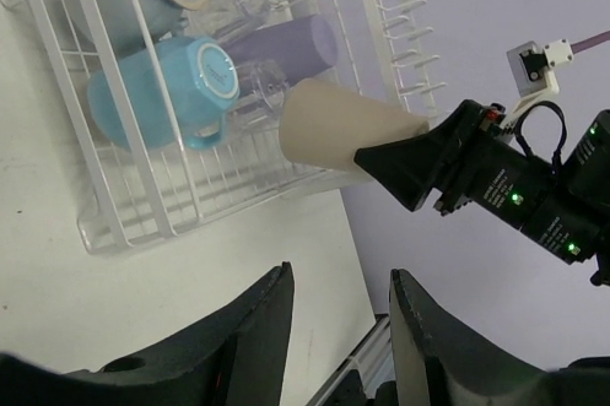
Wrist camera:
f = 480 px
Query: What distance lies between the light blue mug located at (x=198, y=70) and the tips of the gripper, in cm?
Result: 29.3 centimeters.
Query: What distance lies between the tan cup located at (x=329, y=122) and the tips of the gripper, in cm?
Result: 31.5 centimeters.
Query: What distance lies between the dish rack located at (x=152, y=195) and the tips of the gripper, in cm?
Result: 28.8 centimeters.
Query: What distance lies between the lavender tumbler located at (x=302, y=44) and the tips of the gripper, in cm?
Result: 44.1 centimeters.
